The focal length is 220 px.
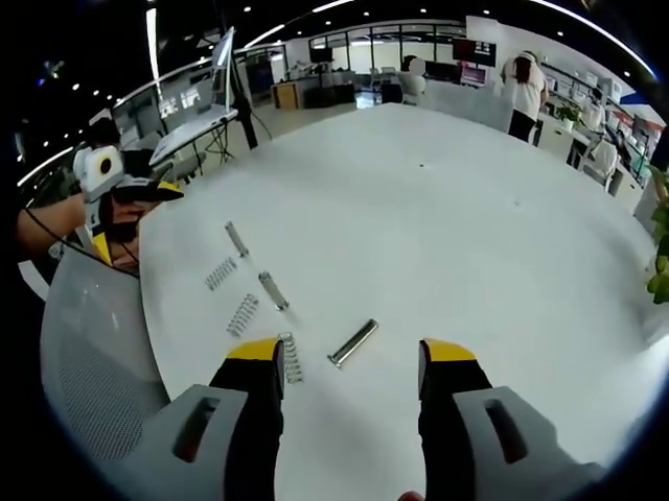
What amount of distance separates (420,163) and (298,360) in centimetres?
45.0

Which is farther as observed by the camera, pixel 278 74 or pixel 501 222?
pixel 278 74

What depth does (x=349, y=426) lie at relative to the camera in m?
0.146

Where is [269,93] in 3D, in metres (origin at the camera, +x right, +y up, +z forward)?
(-1.792, 3.736, 4.197)

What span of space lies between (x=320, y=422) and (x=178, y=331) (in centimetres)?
21.2

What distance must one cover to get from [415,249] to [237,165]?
0.532 meters

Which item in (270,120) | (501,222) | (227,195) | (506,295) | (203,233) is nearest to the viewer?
(506,295)

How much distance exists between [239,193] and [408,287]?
1.259 feet

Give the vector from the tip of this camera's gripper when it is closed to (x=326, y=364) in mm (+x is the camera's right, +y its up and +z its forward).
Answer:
(-20, -50, 65)

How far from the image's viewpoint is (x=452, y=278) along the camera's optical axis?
0.243 m

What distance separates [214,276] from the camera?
0.275 meters

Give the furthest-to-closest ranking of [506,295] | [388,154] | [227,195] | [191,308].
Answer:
[388,154]
[227,195]
[191,308]
[506,295]

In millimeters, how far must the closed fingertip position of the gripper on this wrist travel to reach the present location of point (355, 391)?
82

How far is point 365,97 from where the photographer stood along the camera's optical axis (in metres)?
4.212

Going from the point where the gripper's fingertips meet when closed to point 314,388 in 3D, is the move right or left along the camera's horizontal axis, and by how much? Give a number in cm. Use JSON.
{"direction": "left", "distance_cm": 3.1}

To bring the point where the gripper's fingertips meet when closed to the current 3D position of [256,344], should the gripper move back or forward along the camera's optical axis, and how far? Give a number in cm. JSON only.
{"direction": "back", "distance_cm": 3.3}

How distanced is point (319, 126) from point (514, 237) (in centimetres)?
69.6

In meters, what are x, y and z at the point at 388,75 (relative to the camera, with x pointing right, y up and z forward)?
(1.021, 3.899, 3.833)

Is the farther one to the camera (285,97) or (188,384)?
(285,97)

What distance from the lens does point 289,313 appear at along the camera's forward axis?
9.12 inches

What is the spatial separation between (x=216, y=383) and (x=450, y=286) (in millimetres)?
245

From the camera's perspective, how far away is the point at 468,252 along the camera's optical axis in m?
0.267

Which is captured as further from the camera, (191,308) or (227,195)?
(227,195)

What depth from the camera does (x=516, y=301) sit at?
206 mm

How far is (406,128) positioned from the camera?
632mm

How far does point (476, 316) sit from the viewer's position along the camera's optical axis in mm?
204

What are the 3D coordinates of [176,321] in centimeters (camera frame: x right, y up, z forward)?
(-22.7, -10.2, 22.6)
